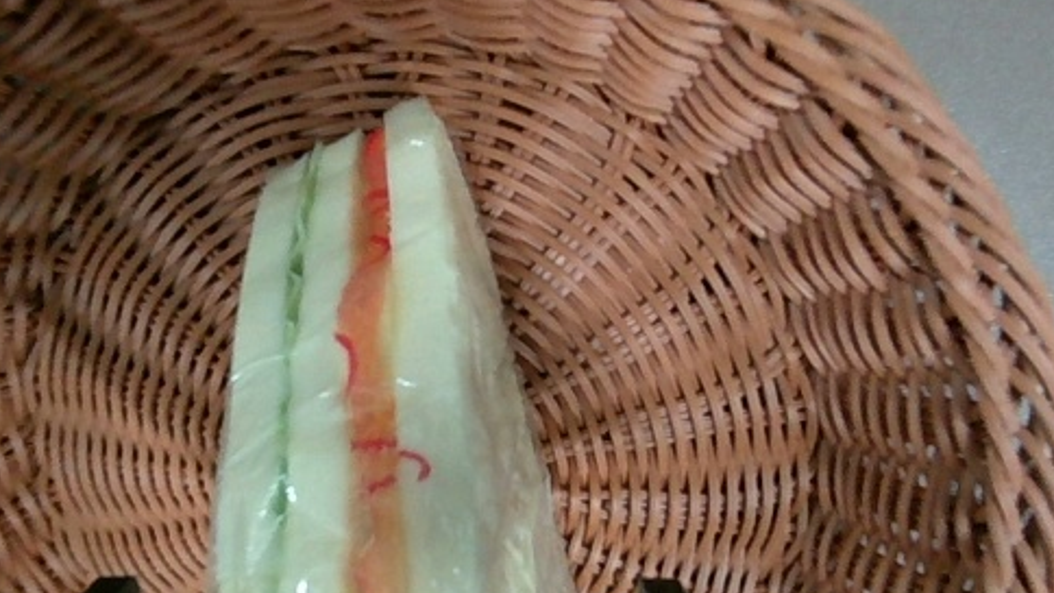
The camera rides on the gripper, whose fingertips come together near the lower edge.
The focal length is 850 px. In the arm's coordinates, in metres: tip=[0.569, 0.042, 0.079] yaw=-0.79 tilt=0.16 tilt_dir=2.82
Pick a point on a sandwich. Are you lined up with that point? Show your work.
Sandwich: pixel (377, 526)
Spot straight below the gripper: (396, 589)
Error right in the image ≈ 0.002 m
Error up in the image ≈ 0.025 m
Image right, in the arm's axes = (cos(yaw), sin(yaw)) = (cos(-0.79), sin(-0.79)) = (0.704, -0.710)
Image up, in the arm's axes = (-sin(yaw), cos(yaw)) = (0.710, 0.704)
Move = error right × image right + error up × image up = 0.002 × (0.704, -0.710) + 0.025 × (0.710, 0.704) = (0.019, 0.016) m
Target = tip + move = (0.569, 0.042) + (0.019, 0.016) = (0.588, 0.058) m
Length of the move = √(0.019² + 0.016²) = 0.025 m
Lined up (within 0.02 m)? 0.025 ≥ 0.02, so no
